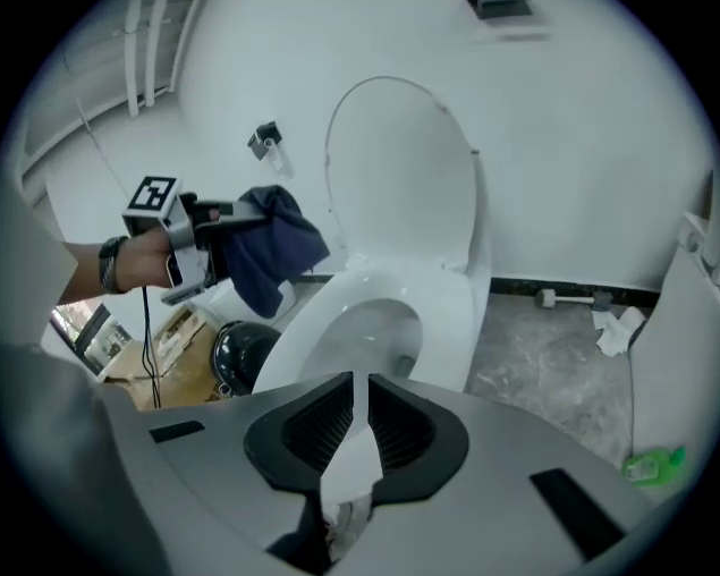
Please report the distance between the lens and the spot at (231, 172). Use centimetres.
103.6 cm.
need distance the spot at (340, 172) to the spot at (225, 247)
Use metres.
0.324 m.
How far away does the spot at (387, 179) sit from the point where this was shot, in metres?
0.328 m.
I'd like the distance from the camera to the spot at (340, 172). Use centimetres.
38.0 cm.
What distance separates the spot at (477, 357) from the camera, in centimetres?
51.4 cm.
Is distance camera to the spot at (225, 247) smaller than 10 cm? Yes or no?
No.
